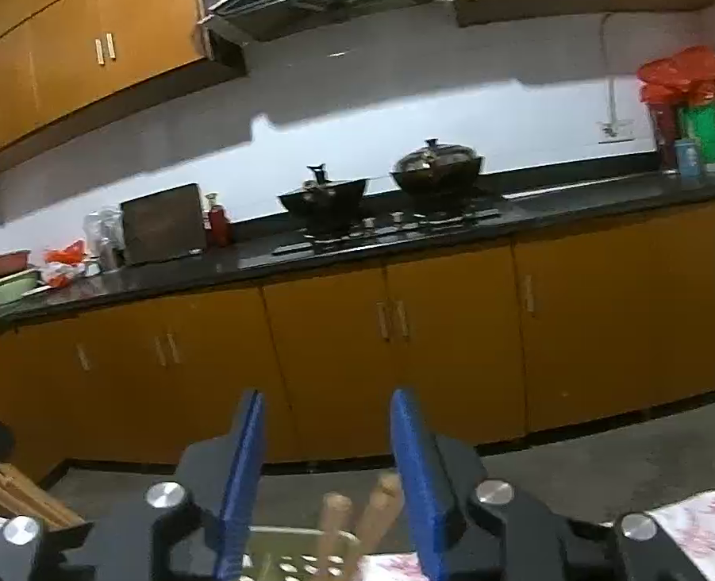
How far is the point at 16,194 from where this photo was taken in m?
2.12

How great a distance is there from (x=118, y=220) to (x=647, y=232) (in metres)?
2.09

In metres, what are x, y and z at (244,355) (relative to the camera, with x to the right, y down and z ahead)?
(-0.361, 0.210, 1.520)

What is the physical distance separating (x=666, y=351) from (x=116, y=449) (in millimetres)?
2056

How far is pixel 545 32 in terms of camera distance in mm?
1645

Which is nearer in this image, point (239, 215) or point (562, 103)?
point (562, 103)

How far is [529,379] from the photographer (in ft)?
4.68

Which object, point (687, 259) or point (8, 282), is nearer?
point (687, 259)

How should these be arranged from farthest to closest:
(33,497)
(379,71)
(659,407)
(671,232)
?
(379,71) > (659,407) > (671,232) > (33,497)

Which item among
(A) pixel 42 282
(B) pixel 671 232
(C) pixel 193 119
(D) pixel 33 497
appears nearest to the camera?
(D) pixel 33 497

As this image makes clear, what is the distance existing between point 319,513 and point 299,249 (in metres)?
0.84

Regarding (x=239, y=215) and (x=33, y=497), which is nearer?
(x=33, y=497)

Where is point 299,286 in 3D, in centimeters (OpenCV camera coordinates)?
(-17.1, -1.1, 143.6)

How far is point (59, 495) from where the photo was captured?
161.5cm

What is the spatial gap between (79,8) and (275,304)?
4.717 ft

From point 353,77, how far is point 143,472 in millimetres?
1809

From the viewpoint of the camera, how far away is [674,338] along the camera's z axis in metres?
1.33

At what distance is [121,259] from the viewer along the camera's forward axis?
2.04 m

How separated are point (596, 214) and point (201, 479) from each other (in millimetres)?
1409

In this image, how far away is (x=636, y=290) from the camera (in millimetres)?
1309

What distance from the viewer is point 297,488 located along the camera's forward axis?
5.085 feet

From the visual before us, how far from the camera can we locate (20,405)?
1.59m

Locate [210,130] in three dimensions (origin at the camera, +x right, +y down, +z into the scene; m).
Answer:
(-0.614, -0.676, 1.917)
